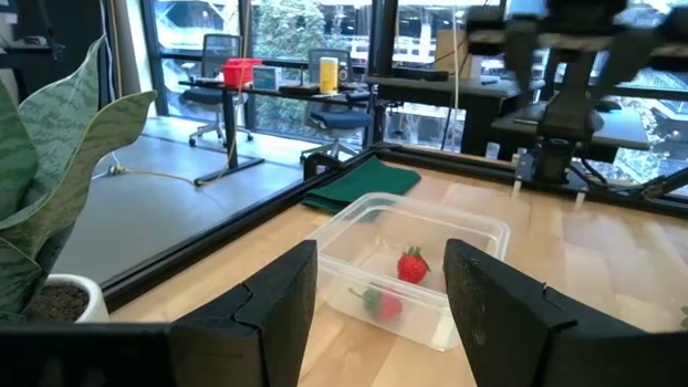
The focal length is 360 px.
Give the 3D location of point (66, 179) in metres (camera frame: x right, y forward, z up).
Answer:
(-0.142, 0.184, 0.007)

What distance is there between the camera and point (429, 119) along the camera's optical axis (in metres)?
2.78

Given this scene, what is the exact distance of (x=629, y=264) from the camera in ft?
1.49

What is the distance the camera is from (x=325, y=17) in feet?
10.33

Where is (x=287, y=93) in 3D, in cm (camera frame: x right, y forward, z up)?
(-32.6, 205.8, 57.3)

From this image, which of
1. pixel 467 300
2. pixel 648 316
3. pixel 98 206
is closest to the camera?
pixel 467 300

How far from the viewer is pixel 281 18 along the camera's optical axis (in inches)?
129.16

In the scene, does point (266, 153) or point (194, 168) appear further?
point (266, 153)

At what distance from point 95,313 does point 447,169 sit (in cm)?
67.8

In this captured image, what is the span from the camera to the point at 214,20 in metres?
3.47

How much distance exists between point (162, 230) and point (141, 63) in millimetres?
2518

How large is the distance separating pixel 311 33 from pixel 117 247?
2.39 meters

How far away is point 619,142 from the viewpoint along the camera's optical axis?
816 millimetres

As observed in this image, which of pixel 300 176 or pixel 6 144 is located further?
pixel 300 176

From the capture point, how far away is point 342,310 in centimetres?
34.5

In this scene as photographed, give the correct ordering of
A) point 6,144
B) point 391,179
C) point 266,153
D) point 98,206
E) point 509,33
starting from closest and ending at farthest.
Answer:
point 6,144, point 509,33, point 391,179, point 98,206, point 266,153

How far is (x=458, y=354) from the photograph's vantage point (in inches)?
12.04

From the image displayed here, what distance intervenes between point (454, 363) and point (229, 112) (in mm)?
2803

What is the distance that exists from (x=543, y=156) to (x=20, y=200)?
2.391 ft

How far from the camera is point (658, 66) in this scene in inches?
11.62

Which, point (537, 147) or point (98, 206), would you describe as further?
point (98, 206)

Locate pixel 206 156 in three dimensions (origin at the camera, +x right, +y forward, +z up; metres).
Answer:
(-1.199, 3.137, 0.323)

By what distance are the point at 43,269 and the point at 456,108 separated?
1011 millimetres
